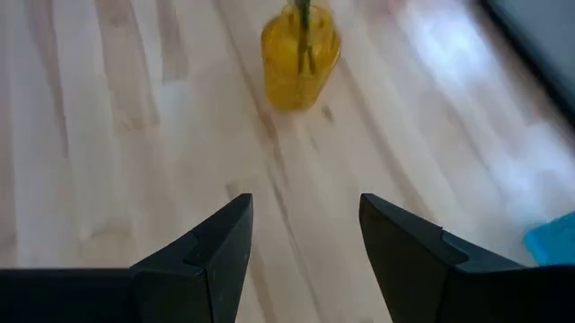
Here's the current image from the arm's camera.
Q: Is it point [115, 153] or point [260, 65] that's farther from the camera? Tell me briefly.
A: Of point [115, 153] and point [260, 65], the one sitting further away is point [260, 65].
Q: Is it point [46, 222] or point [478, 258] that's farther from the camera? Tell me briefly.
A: Of point [46, 222] and point [478, 258], the one sitting further away is point [46, 222].
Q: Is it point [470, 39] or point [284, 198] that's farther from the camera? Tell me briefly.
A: Of point [470, 39] and point [284, 198], the one sitting further away is point [470, 39].
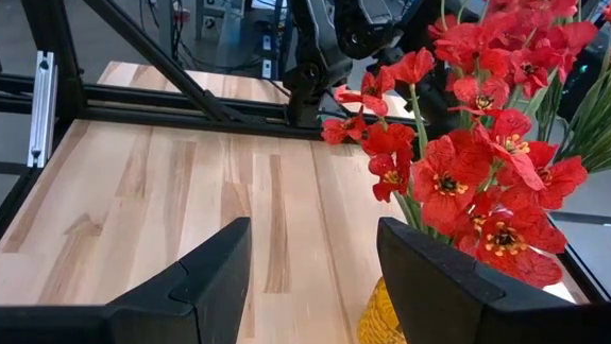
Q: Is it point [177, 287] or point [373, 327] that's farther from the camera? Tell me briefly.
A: Of point [177, 287] and point [373, 327], the one sitting further away is point [373, 327].
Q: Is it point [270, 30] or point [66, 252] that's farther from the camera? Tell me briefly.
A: Of point [270, 30] and point [66, 252], the one sitting further away is point [270, 30].
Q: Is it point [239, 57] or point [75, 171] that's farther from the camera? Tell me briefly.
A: Of point [239, 57] and point [75, 171], the one sitting further away is point [239, 57].
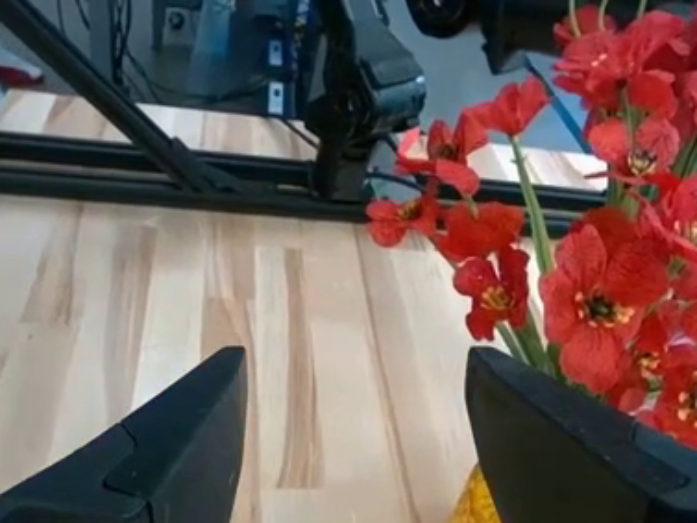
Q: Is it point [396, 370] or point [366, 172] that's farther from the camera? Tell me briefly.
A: Of point [396, 370] and point [366, 172], the one sitting further away is point [366, 172].
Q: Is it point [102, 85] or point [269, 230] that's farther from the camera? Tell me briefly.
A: Of point [102, 85] and point [269, 230], the one sitting further away is point [269, 230].
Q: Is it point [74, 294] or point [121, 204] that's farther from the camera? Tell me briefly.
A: Of point [74, 294] and point [121, 204], the one sitting further away is point [121, 204].
